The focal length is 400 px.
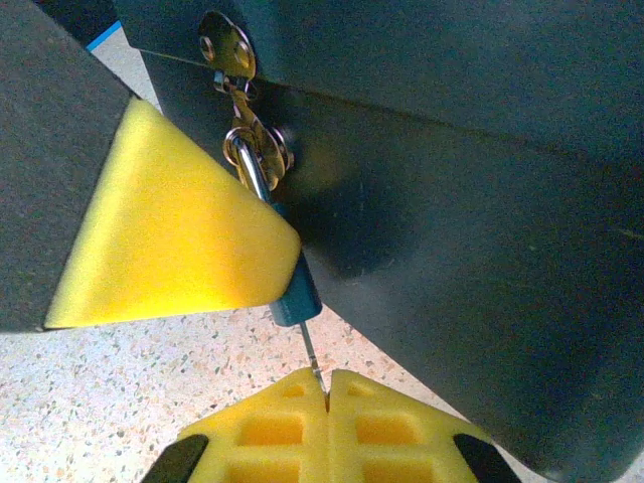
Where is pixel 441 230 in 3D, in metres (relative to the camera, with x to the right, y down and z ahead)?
(0.020, -0.002, 0.067)

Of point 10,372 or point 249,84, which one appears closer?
point 249,84

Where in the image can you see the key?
[310,352]

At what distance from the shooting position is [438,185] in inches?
2.42

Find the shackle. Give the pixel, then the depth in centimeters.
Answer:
(250, 166), 8.6 centimeters

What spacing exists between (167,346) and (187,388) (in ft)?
0.091

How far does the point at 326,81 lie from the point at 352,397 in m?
0.058

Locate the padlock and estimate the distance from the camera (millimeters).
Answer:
(294,300), 80 millimeters

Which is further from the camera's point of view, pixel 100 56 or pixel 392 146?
pixel 100 56

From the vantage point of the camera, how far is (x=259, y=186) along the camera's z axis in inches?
3.37

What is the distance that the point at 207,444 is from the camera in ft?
0.203

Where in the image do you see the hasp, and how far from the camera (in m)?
(226,45), 0.079 m

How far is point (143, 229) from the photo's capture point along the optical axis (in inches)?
2.19

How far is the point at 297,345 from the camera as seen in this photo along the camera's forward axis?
166 mm

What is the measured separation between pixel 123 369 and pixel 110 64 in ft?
1.351

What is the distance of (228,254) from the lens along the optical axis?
67 mm

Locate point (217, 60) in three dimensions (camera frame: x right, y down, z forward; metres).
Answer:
(-0.023, -0.040, 0.084)

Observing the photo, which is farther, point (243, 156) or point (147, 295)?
point (243, 156)

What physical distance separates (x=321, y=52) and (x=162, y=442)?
16.7 cm

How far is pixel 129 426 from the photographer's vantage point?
0.575ft

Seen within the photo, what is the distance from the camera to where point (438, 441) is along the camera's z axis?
0.203 ft
